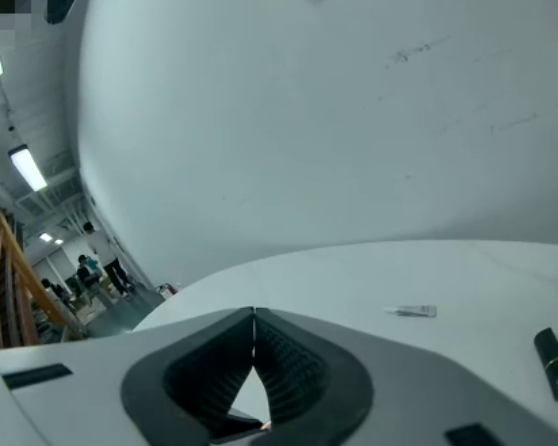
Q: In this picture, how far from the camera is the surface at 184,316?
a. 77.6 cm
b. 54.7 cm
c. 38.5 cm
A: b
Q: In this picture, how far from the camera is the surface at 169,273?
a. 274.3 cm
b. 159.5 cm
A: b
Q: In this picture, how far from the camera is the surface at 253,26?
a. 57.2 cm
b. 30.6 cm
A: b
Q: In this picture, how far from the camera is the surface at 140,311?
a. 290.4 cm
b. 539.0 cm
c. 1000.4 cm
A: a
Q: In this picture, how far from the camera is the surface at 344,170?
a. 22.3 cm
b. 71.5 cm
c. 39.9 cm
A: c
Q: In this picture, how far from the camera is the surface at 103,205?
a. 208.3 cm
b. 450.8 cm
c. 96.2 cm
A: a
